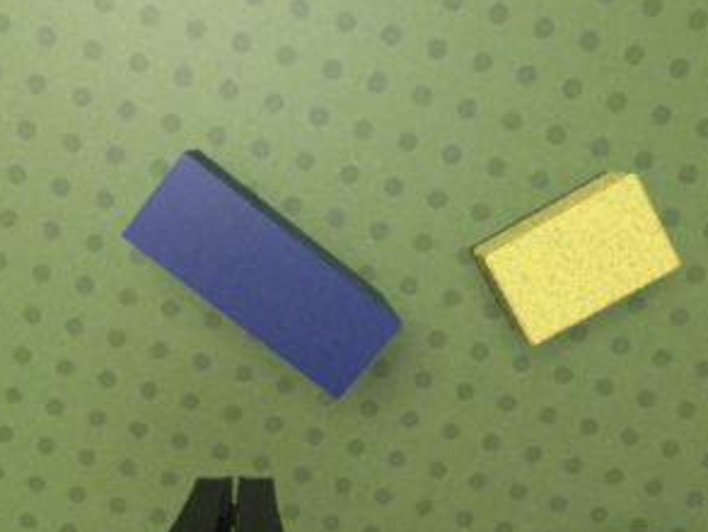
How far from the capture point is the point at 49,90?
413 millimetres

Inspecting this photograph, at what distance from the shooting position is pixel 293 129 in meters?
0.431

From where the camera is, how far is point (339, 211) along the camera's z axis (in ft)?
1.448

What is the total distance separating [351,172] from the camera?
0.438 m

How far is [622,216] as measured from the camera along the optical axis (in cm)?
42.0
